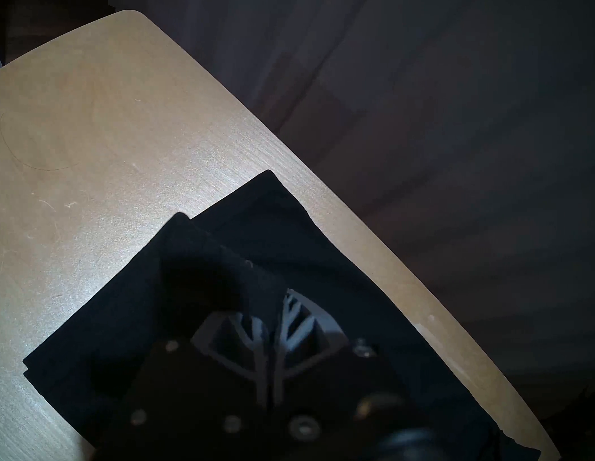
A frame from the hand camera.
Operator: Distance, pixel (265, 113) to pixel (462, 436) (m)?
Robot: 1.033 m
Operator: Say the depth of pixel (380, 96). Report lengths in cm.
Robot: 72.7 cm
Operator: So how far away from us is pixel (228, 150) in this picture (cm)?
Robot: 26.2 cm
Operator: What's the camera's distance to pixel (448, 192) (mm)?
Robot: 814 mm
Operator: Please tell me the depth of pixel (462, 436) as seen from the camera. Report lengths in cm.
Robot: 27.2 cm
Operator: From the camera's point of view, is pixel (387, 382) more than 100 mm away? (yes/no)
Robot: No
